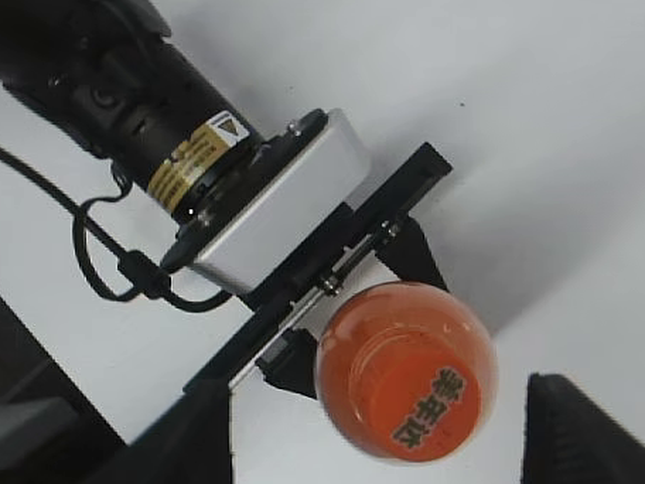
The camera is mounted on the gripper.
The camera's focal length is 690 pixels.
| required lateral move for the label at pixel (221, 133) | Left |
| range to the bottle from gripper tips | 49 mm |
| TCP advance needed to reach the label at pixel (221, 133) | 198 mm |
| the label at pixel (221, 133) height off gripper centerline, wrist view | Up: 9 mm |
